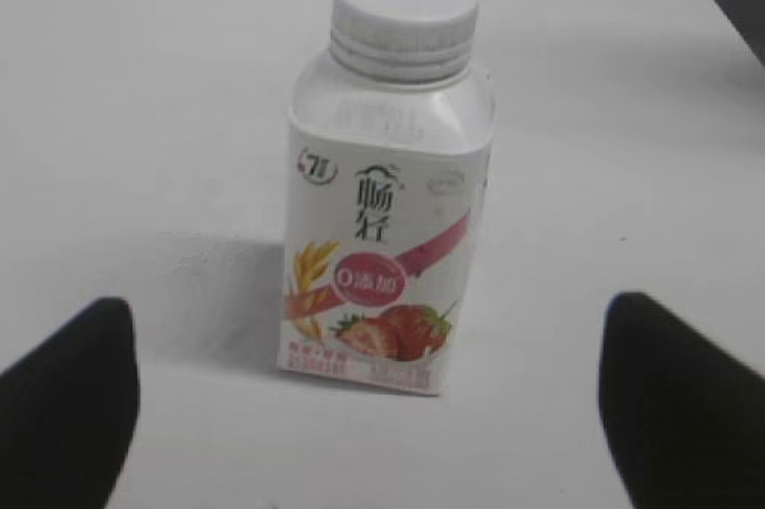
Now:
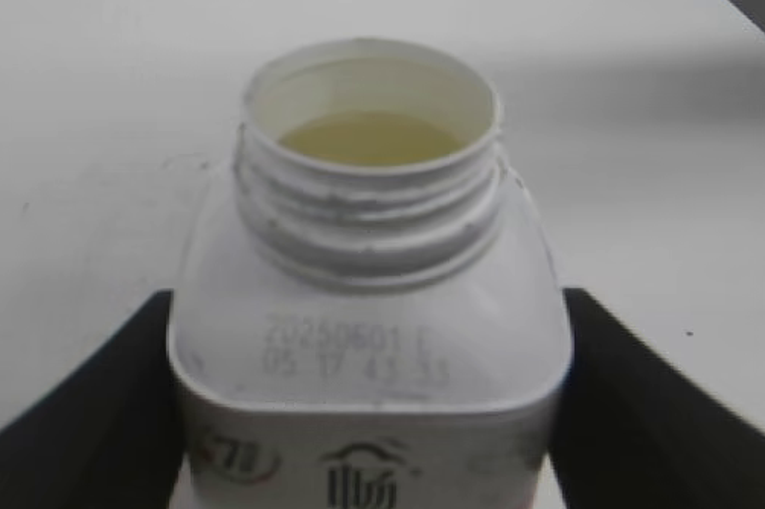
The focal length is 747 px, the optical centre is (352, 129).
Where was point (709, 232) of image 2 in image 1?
[663, 181]
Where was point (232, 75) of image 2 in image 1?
[326, 37]
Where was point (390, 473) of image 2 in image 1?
[390, 186]
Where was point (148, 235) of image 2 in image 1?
[257, 131]
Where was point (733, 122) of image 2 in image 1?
[709, 115]
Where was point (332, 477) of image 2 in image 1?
[361, 185]
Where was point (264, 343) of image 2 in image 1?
[341, 108]
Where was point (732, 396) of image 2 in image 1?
[644, 274]
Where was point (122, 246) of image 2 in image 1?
[239, 135]
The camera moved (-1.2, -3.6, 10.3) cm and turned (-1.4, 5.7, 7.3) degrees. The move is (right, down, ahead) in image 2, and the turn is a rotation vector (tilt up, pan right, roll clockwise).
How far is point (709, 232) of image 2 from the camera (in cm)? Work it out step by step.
In image 1: (663, 181)
Lens distortion: small
Without the rotation = (663, 181) rotated by (1.4, -5.7, -7.3) degrees = (582, 127)
Shift in x = 582 - 709 = -127 px
Pixels from centre = 582 - 352 = 230 px
Depth = (focal length * move right - pixels from centre * move ahead) / shift = (747 * (-1.2) - 230 * 10.3) / (-127) = (-896.4 - 2369) / (-127) = -3265.4 / (-127) = 25.7 cm
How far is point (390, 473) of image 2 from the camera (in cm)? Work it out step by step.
In image 1: (390, 186)
Lens distortion: small
Without the rotation = (390, 186) rotated by (1.4, -5.7, -7.3) degrees = (322, 167)
Shift in y = 167 - 473 = -306 px
Pixels from centre = 167 - 129 = 38 px
Depth = (focal length * move down - pixels from centre * move ahead) / shift = (747 * (-3.6) - 38 * 10.3) / (-306) = (-2689.2 - 391.4) / (-306) = -3080.6 / (-306) = 10.1 cm
